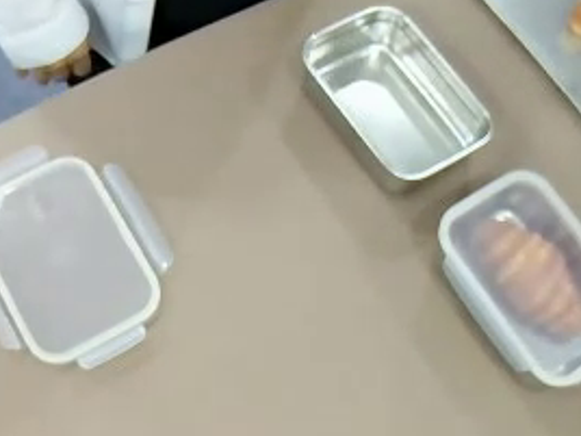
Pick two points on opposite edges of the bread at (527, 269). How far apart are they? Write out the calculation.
Real span ≈ 13.6 cm
Edge pixels: (494, 217), (571, 337)
Apparent span = sqrt((571 - 494)^2 + (337 - 217)^2) = 143 px
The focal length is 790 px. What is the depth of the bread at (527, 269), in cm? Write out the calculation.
Depth = focal length * real span / apparent span = 790 * 13.6 / 143 = 75.1 cm
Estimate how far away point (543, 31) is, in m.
0.845
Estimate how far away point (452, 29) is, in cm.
83.2
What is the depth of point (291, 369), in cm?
69.1
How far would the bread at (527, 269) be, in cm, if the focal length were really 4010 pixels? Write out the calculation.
Depth = focal length * real span / apparent span = 4010 * 13.6 / 143 = 381.4 cm
